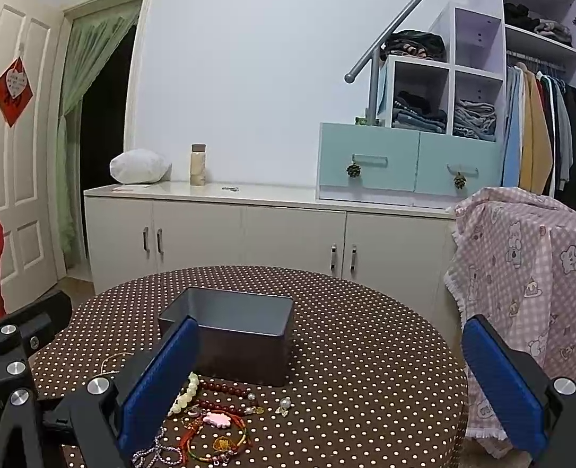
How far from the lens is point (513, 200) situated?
0.96 metres

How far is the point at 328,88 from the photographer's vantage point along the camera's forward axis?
4.741 ft

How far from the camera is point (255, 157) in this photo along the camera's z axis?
1579 millimetres

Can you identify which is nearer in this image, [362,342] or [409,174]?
[362,342]

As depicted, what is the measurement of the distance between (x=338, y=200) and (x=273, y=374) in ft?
3.12

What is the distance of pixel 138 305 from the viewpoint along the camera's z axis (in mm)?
483

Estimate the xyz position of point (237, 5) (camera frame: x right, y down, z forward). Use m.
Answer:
(-0.307, -1.190, 1.404)

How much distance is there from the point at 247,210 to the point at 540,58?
1559 mm

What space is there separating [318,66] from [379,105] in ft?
1.48

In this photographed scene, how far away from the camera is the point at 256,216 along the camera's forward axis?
1.17m

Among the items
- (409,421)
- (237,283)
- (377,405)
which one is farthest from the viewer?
(237,283)

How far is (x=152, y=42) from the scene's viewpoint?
1.52 m

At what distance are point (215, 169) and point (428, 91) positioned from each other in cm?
111.4

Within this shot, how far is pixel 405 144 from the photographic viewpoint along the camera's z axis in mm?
1121

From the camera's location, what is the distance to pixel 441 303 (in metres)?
1.13

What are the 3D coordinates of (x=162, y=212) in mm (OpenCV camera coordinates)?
(-491, -82, 1214)

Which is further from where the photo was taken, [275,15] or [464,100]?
[275,15]
